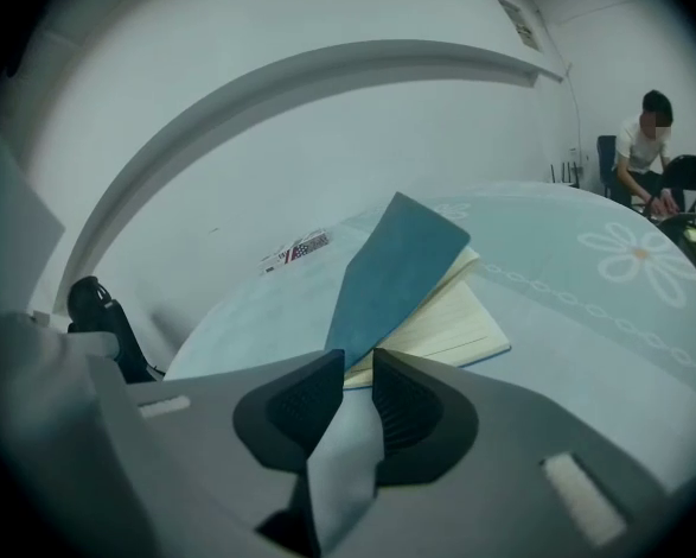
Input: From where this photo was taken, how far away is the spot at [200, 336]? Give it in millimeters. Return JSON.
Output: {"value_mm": 348}
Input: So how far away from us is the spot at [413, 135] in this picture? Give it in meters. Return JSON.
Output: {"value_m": 0.72}
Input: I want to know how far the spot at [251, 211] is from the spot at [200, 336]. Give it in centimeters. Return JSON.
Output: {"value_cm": 62}
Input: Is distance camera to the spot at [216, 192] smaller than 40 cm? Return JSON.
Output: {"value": false}
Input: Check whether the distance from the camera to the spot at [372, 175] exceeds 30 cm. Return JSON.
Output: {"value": true}
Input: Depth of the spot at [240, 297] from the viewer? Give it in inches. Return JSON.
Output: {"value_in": 18}
